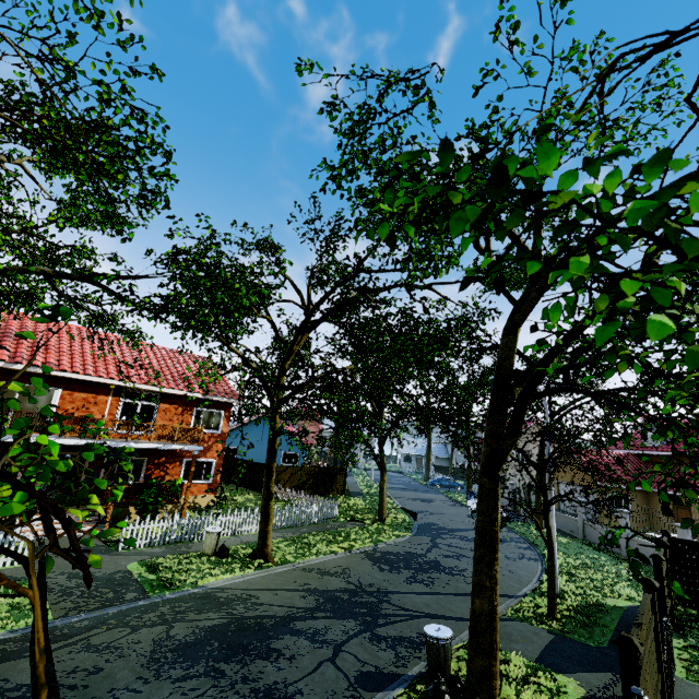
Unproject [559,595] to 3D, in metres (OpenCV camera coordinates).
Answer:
(8.09, 9.47, 13.45)

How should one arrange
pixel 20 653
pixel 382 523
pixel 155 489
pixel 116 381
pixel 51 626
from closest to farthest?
pixel 20 653
pixel 51 626
pixel 155 489
pixel 116 381
pixel 382 523

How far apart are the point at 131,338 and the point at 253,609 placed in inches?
359

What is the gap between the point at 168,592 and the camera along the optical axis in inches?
428

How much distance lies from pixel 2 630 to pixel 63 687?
3124 mm

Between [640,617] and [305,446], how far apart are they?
67.3 feet

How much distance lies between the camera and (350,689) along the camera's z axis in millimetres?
7387

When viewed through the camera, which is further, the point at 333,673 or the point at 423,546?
the point at 423,546

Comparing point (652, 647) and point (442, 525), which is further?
point (442, 525)

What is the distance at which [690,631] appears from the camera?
37.1 ft

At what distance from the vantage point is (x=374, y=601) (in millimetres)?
11570

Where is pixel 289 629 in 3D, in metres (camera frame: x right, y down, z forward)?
(-1.60, 7.53, 9.40)

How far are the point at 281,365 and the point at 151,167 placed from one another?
31.3 feet

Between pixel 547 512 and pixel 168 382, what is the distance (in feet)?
63.8

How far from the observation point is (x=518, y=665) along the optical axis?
27.8 ft

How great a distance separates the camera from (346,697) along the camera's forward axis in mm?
7160

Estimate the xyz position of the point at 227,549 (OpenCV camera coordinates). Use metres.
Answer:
(-4.84, 7.97, 13.90)

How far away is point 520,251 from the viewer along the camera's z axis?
0.94 metres

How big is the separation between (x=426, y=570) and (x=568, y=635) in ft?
18.6

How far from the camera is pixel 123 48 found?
269 inches

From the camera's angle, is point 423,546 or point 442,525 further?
point 442,525

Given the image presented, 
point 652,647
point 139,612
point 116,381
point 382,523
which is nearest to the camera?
point 652,647

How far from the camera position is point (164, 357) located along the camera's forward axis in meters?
23.2
